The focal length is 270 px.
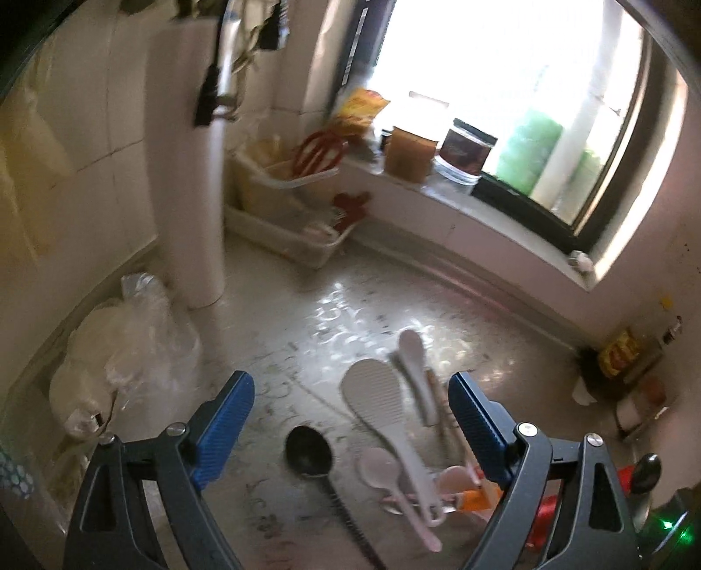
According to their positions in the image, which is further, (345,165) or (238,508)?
(345,165)

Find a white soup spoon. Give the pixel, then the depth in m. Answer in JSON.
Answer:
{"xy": [414, 350], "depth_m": 0.308}

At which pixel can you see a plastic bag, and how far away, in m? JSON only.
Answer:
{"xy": [122, 350], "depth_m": 0.159}

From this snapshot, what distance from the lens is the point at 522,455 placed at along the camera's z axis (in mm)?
57

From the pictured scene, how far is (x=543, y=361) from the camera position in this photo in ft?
1.210

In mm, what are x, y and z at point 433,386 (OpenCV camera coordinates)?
(96, 97, 286)

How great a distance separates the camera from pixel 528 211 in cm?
40.6

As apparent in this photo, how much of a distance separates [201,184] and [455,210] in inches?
13.74

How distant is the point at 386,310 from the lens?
0.363 m

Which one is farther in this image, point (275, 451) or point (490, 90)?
point (490, 90)

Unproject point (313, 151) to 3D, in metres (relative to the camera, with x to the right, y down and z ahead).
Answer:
(-0.054, -0.222, 0.356)

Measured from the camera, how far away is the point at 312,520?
6.80 inches

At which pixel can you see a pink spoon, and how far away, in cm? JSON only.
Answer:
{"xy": [379, 471], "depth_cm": 21.1}

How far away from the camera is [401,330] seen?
345mm

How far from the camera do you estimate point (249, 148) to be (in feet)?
1.114

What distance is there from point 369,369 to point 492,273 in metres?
0.281

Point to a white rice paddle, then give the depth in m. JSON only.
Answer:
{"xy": [377, 399], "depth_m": 0.267}

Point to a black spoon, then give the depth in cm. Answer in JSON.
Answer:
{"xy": [309, 451], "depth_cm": 19.6}

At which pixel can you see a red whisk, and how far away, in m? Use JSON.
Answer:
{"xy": [320, 153], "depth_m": 0.352}

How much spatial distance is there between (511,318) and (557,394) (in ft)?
0.541

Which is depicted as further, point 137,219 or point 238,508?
point 137,219

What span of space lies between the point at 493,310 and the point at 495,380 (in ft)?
0.479

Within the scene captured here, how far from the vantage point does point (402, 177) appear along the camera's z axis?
393 millimetres
